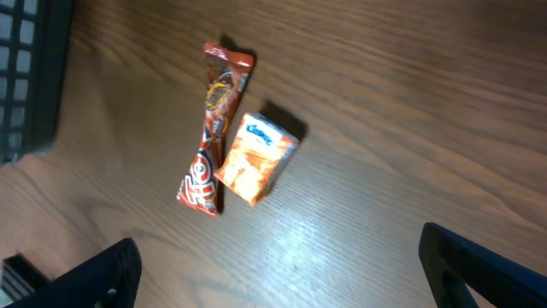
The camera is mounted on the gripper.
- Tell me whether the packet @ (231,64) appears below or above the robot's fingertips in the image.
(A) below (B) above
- B
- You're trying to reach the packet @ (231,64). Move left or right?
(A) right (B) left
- B
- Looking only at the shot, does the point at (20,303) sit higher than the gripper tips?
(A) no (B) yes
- A
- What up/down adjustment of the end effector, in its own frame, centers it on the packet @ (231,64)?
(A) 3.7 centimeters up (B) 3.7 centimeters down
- A
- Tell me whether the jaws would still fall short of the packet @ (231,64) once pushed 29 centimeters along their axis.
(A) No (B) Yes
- A
